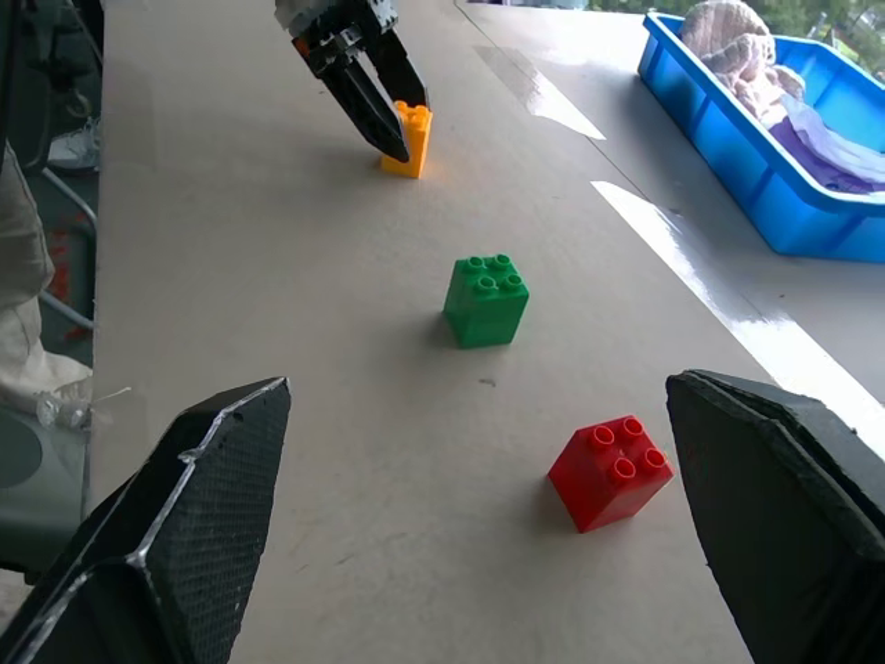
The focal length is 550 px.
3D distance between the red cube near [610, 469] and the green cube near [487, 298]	103 millimetres
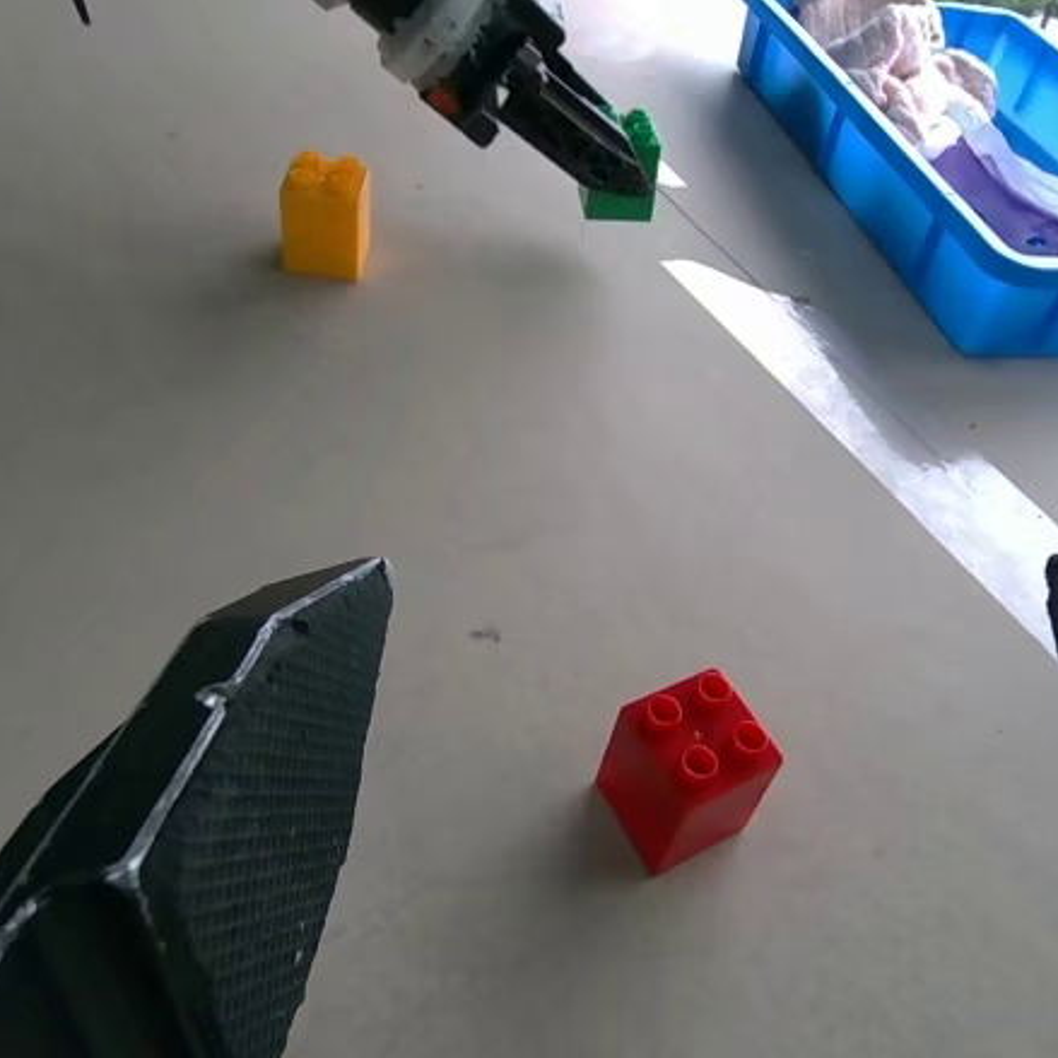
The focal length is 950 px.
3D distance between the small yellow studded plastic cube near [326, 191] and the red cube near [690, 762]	271 millimetres
